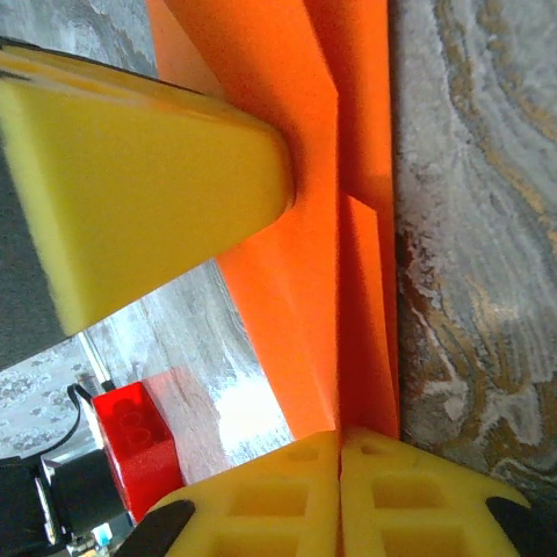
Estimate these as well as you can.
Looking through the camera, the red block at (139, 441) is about twenty-seven centimetres away.
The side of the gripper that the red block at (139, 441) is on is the left.
